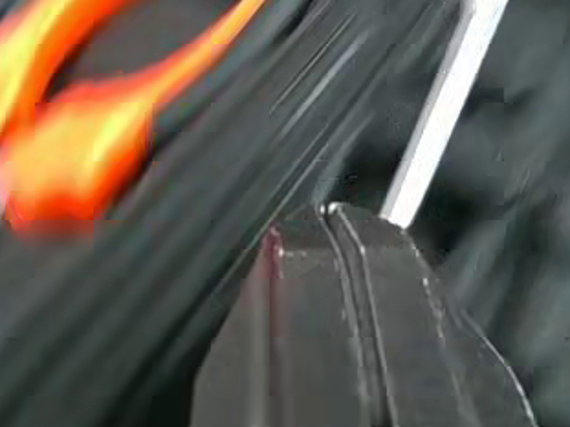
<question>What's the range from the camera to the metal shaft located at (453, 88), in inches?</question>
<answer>5.4</answer>
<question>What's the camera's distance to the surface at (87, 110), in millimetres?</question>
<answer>112</answer>
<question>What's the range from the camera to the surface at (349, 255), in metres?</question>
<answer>0.073</answer>
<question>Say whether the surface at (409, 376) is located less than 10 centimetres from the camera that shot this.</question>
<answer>yes</answer>
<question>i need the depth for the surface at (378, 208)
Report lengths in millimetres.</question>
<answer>122</answer>
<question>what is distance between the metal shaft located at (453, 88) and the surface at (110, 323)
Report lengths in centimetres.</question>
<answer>7.8</answer>
